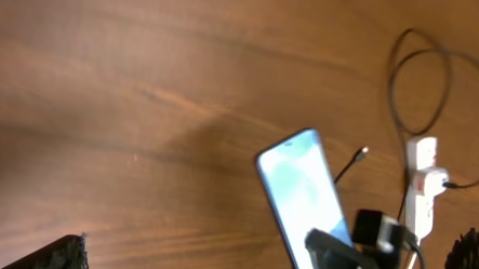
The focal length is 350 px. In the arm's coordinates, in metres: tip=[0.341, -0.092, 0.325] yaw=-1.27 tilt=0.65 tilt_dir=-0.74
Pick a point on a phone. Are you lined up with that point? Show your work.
Phone: at (292, 162)
Spot straight below the gripper: (86, 124)
Gap right in the image ≈ 0.153 m
Gap up in the image ≈ -0.027 m
Image right, in the arm's axes = (cos(yaw), sin(yaw)) = (cos(-1.27), sin(-1.27)) = (0.296, -0.955)
Image up, in the arm's axes = (-sin(yaw), cos(yaw)) = (0.955, 0.296)
Move = gap right × image right + gap up × image up = 0.153 × (0.296, -0.955) + (-0.027) × (0.955, 0.296) = (0.020, -0.154) m
Target = tip + move = (0.341, -0.092) + (0.020, -0.154) = (0.361, -0.246) m
Distance to move = √(0.020² + (-0.154)²) = 0.155 m
Lined up (within 0.02 m)? 0.155 ≥ 0.02, so no
